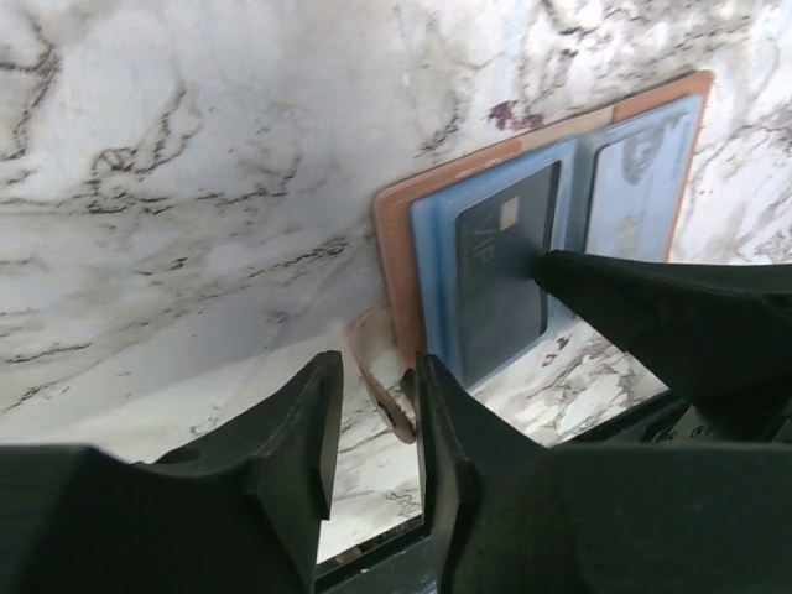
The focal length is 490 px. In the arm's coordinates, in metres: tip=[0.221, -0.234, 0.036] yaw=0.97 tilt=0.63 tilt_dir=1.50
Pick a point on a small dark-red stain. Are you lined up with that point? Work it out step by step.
Small dark-red stain: pixel (507, 118)
Spot straight below the gripper: (341, 323)
Offset right in the image ≈ 0.064 m
Offset up in the image ≈ 0.062 m
Image right, in the arm's axes = (cos(yaw), sin(yaw)) = (cos(0.97), sin(0.97)) = (0.565, 0.825)
Image up, in the arm's axes = (-sin(yaw), cos(yaw)) = (-0.825, 0.565)
Move = offset right * image right + offset up * image up = 0.064 * (0.565, 0.825) + 0.062 * (-0.825, 0.565) = (-0.015, 0.088) m
Goal = tip + move = (0.221, -0.234) + (-0.015, 0.088) = (0.206, -0.146) m
Length of the move = sqrt((-0.015)^2 + 0.088^2) = 0.089 m
Lined up (within 0.02 m)? 0.089 >= 0.02, so no
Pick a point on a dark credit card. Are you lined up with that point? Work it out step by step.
Dark credit card: pixel (504, 232)
Spot straight below the gripper: (341, 323)
Offset right in the image ≈ 0.061 m
Offset up in the image ≈ 0.024 m
Image right, in the arm's axes = (cos(yaw), sin(yaw)) = (cos(0.97), sin(0.97)) = (0.565, 0.825)
Image up, in the arm's axes = (-sin(yaw), cos(yaw)) = (-0.825, 0.565)
Move = offset right * image right + offset up * image up = 0.061 * (0.565, 0.825) + 0.024 * (-0.825, 0.565) = (0.015, 0.064) m
Goal = tip + move = (0.221, -0.234) + (0.015, 0.064) = (0.236, -0.170) m
Length of the move = sqrt(0.015^2 + 0.064^2) = 0.066 m
Lined up (within 0.02 m)? 0.066 >= 0.02, so no
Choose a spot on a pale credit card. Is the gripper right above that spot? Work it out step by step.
Pale credit card: pixel (639, 176)
Spot straight below the gripper: (341, 323)
Offset right in the image ≈ 0.131 m
Offset up in the image ≈ 0.034 m
Image right, in the arm's axes = (cos(yaw), sin(yaw)) = (cos(0.97), sin(0.97)) = (0.565, 0.825)
Image up, in the arm's axes = (-sin(yaw), cos(yaw)) = (-0.825, 0.565)
Move = offset right * image right + offset up * image up = 0.131 * (0.565, 0.825) + 0.034 * (-0.825, 0.565) = (0.046, 0.127) m
Goal = tip + move = (0.221, -0.234) + (0.046, 0.127) = (0.267, -0.107) m
Length of the move = sqrt(0.046^2 + 0.127^2) = 0.135 m
Lined up (within 0.02 m)? 0.135 >= 0.02, so no
